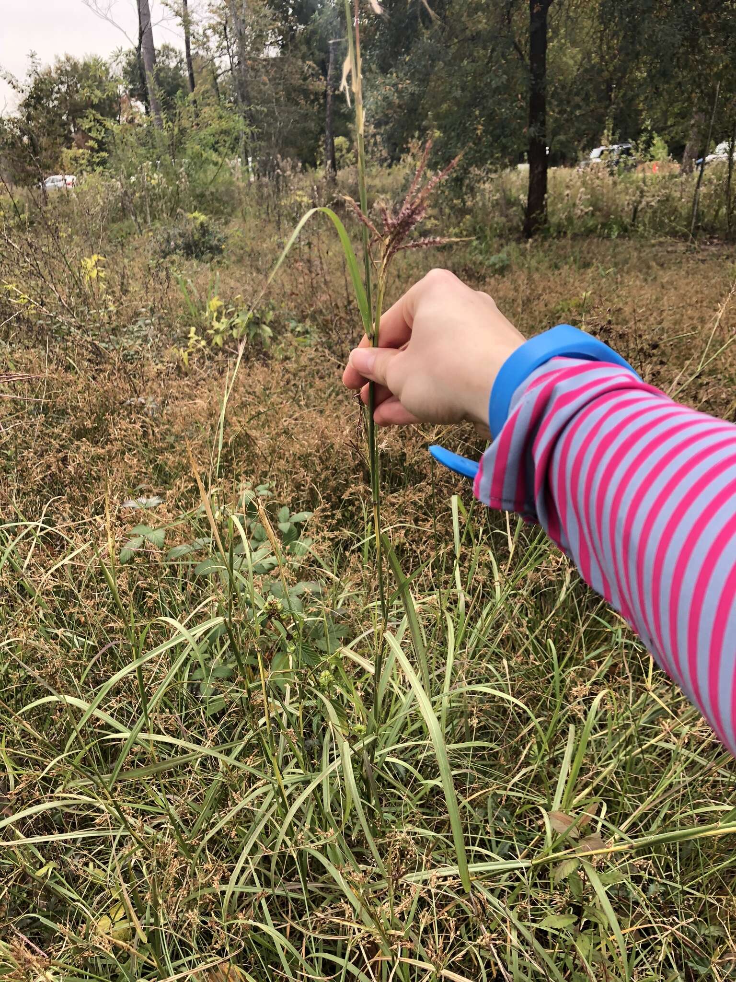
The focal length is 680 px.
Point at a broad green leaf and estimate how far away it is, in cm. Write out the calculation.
Location: (441, 759)
Endpoints: (387, 631), (470, 889)
Size in the image = sqrt((470 - 387)^2 + (889 - 631)^2) = 271 px
Physical size ≈ 23.0 cm
Distance = focal length * physical size / size in the image = 680 * 23.0 / 271 = 57.7 cm
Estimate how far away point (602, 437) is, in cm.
45.2
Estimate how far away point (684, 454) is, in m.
0.42
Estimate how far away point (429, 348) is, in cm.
60.1
